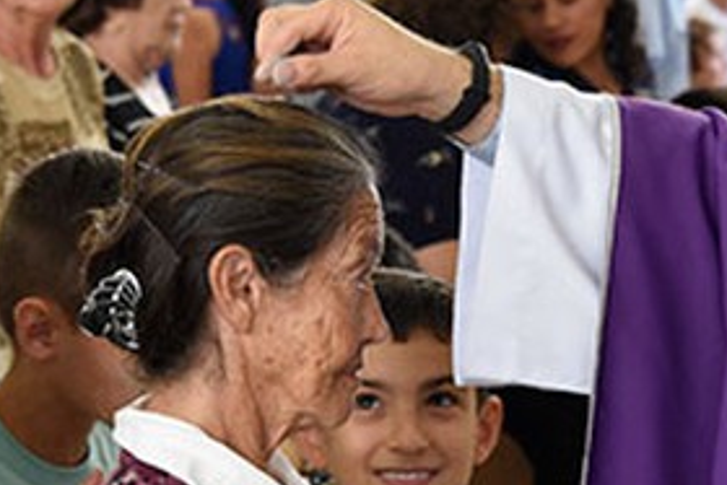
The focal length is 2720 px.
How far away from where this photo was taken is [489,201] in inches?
107

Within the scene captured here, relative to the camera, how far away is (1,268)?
132 inches

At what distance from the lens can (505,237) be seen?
2.72m

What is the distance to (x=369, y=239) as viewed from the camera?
244cm

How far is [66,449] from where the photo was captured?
3.29 m

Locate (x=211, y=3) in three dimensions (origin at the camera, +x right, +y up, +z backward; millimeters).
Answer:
(-432, 679, -7722)

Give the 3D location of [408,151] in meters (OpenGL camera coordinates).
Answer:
(0.08, 0.16, -4.85)

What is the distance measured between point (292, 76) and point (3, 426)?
97 centimetres

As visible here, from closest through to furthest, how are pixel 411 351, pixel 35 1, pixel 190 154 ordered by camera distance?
pixel 190 154 → pixel 411 351 → pixel 35 1

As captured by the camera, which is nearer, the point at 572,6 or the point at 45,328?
the point at 45,328

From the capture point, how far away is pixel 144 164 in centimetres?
243

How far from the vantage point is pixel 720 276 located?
2701 millimetres

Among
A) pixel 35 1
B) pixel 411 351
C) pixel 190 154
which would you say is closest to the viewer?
pixel 190 154

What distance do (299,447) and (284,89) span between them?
3.57 ft

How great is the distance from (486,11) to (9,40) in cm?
89

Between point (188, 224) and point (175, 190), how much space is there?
3cm

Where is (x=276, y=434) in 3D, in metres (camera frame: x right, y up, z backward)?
(-0.08, -0.17, -2.38)

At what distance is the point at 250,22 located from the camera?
7830 mm

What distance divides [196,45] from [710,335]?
4614 millimetres

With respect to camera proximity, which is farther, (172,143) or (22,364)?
(22,364)

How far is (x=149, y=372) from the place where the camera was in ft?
7.91

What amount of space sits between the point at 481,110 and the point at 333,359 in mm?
409

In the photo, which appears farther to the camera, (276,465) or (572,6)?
(572,6)
